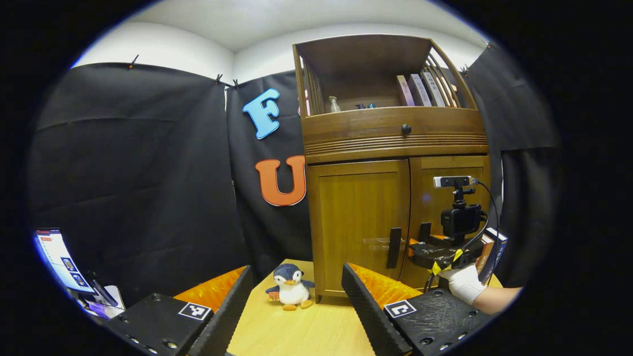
Query: Is the surface at column 157, row 169 farther from the camera than the surface at column 301, row 253, or is it the other way around? Format: JSON
Result: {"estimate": "surface at column 301, row 253"}
Query: Is the surface at column 269, row 73 farther from the camera than the surface at column 173, row 281, or is it the other way around? Format: JSON
Result: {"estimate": "surface at column 269, row 73"}
Query: Work out how far the surface at column 331, row 190 is from the camera's viewpoint. [millimetres] Format: JSON
Result: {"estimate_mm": 463}
Query: Quick check: how far is the surface at column 301, row 253 from the surface at column 147, row 204 (millimetres)? Format: JSON
Result: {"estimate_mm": 862}
Query: Between the surface at column 173, row 281 and the surface at column 269, row 73, what's the distance (millimetres)? Format: JSON
Result: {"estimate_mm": 1513}
Query: I'd like to know the distance between the surface at column 168, row 286 and the surface at column 331, row 190. [millimetres] Format: JSON
Result: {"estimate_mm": 921}
